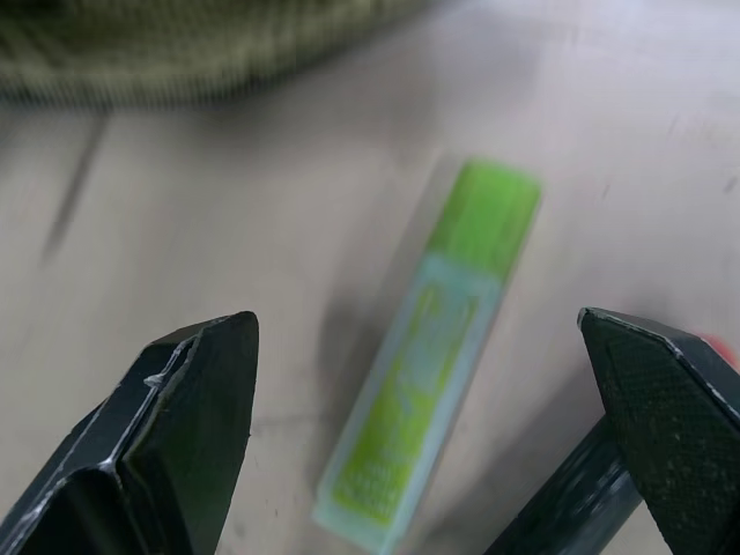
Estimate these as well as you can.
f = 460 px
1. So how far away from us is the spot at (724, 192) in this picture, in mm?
131 mm
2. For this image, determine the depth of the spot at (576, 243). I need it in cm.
12.8 cm
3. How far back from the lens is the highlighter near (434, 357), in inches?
4.6 in
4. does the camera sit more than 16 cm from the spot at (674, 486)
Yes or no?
No
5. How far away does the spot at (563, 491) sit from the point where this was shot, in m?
0.103 m
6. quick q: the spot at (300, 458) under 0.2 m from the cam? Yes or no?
Yes
